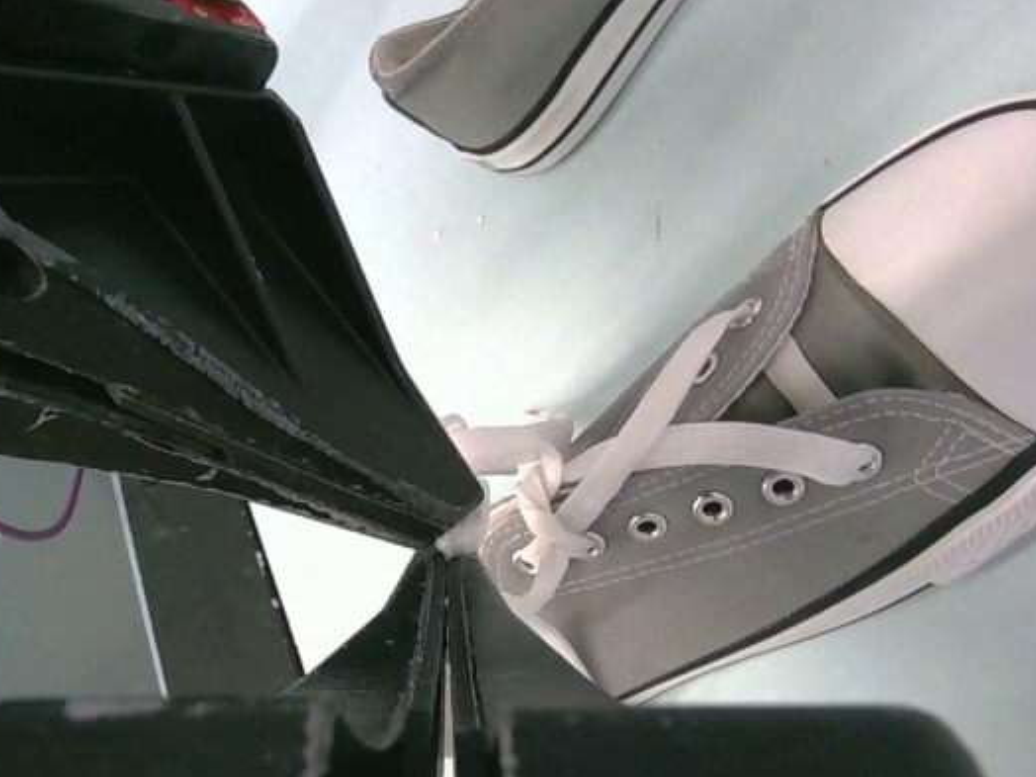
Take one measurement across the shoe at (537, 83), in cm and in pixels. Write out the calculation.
Actual size ≈ 9.0 cm
Edge pixels: (376, 83), (625, 83)
Size in the image = 625 − 376 = 249 px
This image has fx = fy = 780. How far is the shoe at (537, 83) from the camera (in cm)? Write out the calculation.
Distance from the camera = focal length × actual size / size in the image = 780 × 9.0 / 249 = 28.2 cm
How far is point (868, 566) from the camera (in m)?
0.183
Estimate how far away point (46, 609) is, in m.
0.626
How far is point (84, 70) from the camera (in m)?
0.105
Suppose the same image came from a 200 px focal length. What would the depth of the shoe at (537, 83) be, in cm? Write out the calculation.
Distance from the camera = focal length × actual size / size in the image = 200 × 9.0 / 249 = 7.2 cm
